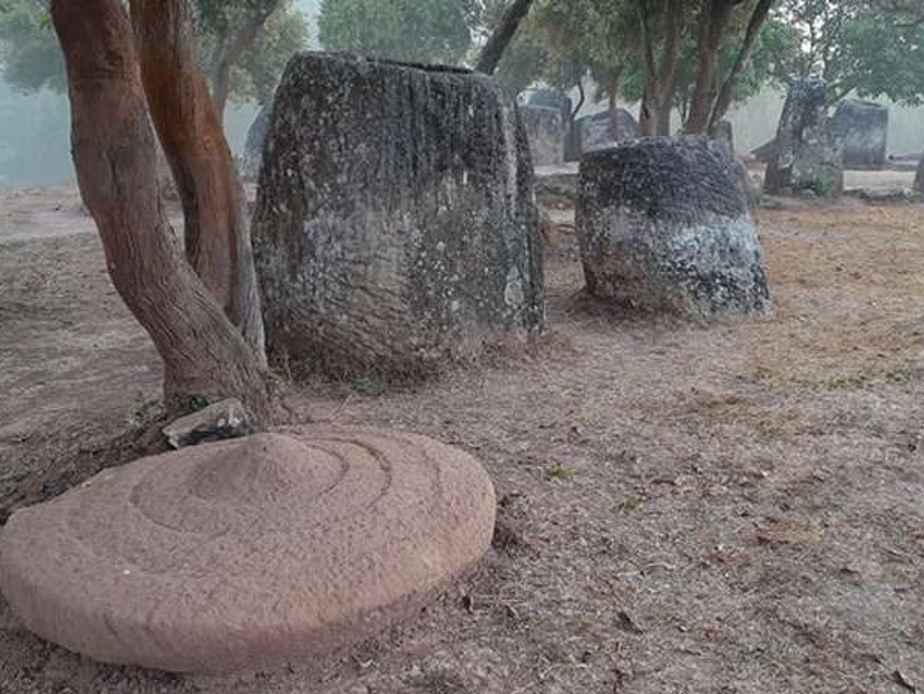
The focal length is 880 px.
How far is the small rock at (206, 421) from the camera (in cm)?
334.0
